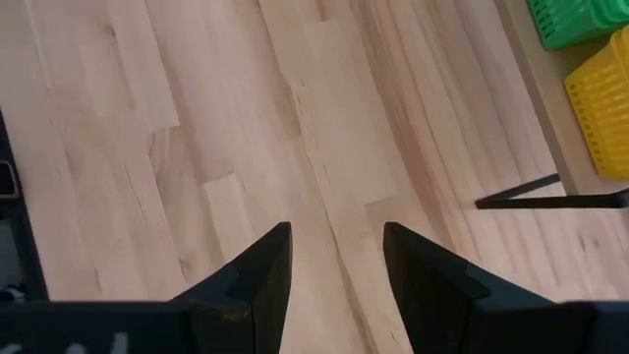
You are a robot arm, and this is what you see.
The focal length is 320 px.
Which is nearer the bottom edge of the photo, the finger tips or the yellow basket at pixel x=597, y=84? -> The finger tips are nearer the bottom of the photo than the yellow basket at pixel x=597, y=84.
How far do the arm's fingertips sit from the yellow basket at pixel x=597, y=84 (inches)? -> Straight-line range from the fingertips to the yellow basket at pixel x=597, y=84: 9.8 in.
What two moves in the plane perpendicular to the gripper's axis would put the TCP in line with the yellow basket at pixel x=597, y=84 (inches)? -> In the gripper's own frame, pointing the fingers straight at the yellow basket at pixel x=597, y=84 calls for a shift of 7.8 in right and 1.6 in up.
